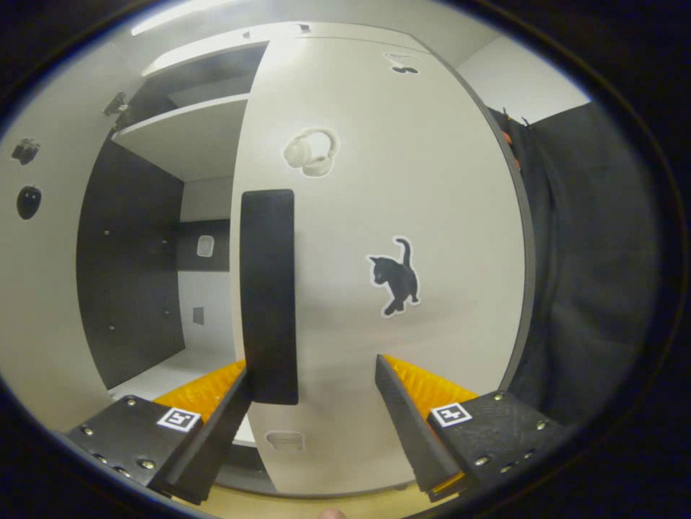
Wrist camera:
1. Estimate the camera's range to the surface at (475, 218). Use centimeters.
Maybe 16.9 centimeters.
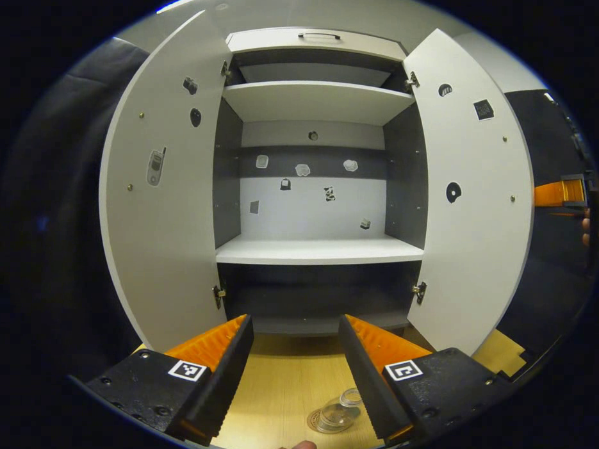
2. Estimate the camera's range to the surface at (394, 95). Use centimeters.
Maybe 37.7 centimeters.
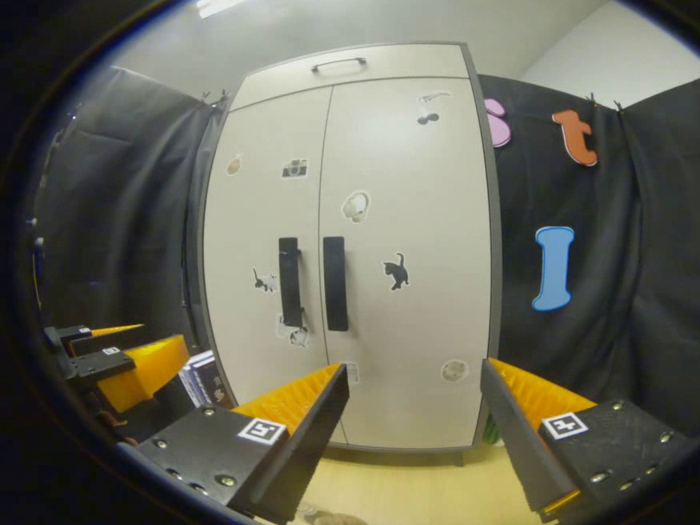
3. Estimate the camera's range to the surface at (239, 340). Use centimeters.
Maybe 44.6 centimeters.
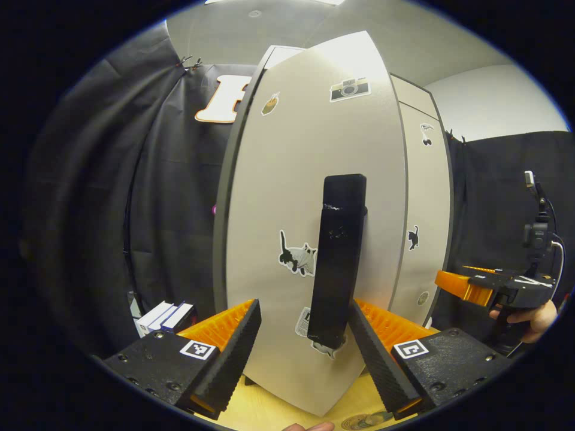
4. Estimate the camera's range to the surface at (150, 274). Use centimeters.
Maybe 52.3 centimeters.
